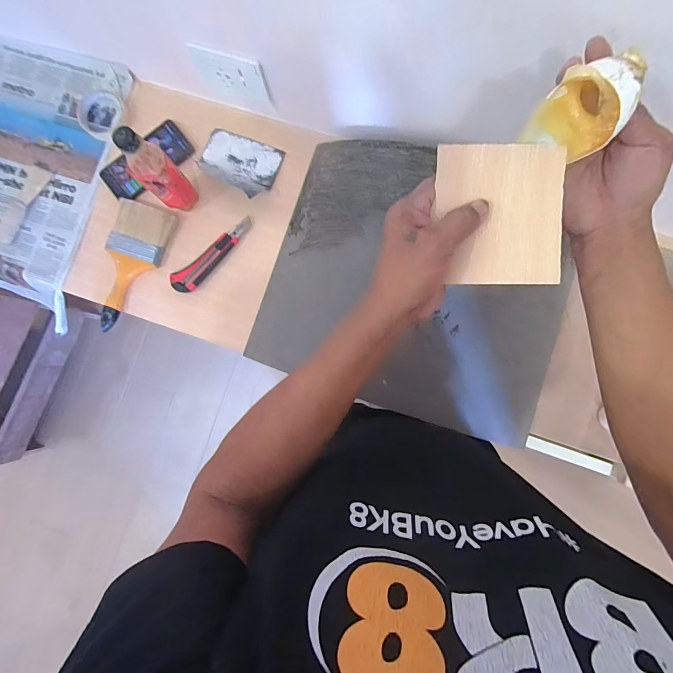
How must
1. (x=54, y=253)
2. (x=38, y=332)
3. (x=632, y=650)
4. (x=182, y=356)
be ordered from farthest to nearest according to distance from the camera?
(x=182, y=356)
(x=38, y=332)
(x=54, y=253)
(x=632, y=650)

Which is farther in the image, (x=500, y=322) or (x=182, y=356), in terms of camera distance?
(x=182, y=356)

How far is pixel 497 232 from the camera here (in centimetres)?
30.6

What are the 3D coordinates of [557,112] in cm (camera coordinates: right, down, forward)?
(18.7, -18.8, 29.6)

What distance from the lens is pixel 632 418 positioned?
314mm

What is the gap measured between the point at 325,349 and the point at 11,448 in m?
1.532

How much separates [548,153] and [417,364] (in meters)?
0.310

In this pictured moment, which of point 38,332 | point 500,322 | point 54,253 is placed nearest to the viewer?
point 500,322

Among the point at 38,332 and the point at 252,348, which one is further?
the point at 38,332

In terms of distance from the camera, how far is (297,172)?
0.625 m

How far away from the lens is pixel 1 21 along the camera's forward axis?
64.9cm

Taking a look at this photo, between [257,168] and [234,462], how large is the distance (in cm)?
51.7

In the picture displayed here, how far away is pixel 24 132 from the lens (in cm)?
63.4

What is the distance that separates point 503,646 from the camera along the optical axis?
17.2cm

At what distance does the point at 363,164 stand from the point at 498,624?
0.578 meters

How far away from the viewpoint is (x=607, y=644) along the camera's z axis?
0.547ft

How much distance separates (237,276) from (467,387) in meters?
0.429

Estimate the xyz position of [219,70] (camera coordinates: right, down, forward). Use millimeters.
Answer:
(-184, -420, 553)

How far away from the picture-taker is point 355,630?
174 millimetres

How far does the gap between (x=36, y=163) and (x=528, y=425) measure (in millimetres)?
974

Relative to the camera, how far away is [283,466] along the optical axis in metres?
0.321

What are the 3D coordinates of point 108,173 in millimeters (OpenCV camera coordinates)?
(-403, -288, 621)

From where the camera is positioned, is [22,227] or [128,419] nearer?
[22,227]
